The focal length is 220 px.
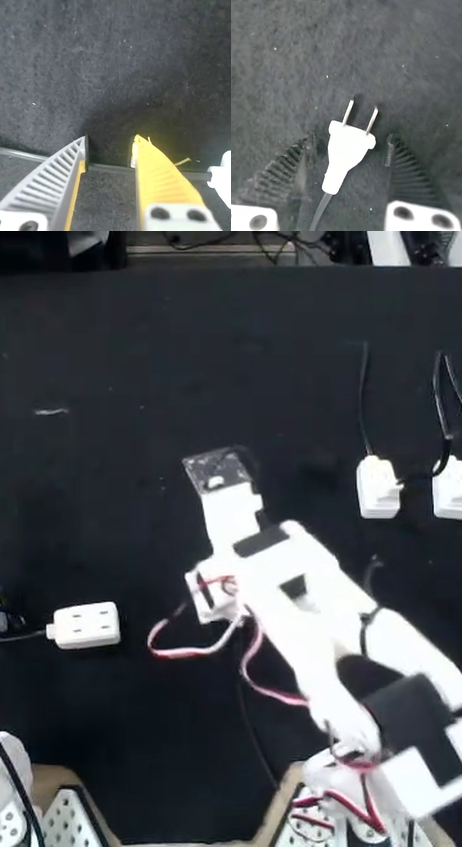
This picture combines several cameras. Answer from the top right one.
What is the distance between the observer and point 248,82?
0.359 feet

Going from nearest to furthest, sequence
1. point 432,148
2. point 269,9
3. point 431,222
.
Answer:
point 431,222
point 269,9
point 432,148

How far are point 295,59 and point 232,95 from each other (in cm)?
3.9

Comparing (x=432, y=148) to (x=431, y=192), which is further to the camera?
(x=432, y=148)

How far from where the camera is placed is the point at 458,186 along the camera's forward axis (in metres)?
0.128

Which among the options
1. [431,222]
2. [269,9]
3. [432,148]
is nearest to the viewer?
[431,222]

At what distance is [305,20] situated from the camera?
0.100 m

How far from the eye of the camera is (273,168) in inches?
3.74

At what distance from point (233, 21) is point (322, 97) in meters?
0.056

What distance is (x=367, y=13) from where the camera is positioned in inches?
3.90

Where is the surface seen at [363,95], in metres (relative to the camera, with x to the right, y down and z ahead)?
(0.009, -0.010, 0.111)

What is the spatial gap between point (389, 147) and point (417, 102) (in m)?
0.026

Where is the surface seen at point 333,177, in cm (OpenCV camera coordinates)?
(-0.7, 3.4, 12.0)

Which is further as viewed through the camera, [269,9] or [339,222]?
[339,222]

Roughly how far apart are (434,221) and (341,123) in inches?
2.34

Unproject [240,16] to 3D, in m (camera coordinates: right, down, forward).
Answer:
(-0.050, -0.046, 0.099)

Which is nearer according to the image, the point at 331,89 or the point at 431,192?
the point at 431,192

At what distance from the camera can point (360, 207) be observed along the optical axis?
13.3cm

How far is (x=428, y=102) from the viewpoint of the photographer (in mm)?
112

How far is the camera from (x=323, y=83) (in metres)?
0.109

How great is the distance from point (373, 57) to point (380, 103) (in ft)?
0.076

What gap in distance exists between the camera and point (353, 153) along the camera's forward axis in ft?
0.381

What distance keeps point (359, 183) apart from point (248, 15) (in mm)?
105
